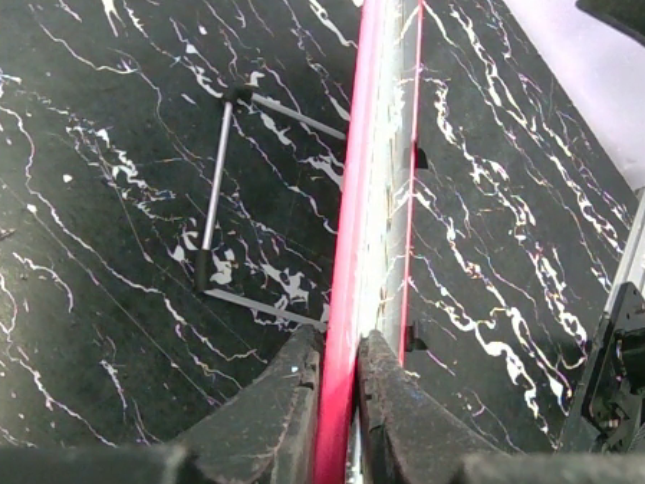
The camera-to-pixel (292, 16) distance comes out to 491 mm.
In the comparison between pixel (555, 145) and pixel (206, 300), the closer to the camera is pixel (206, 300).
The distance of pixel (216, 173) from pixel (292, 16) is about 166 mm.
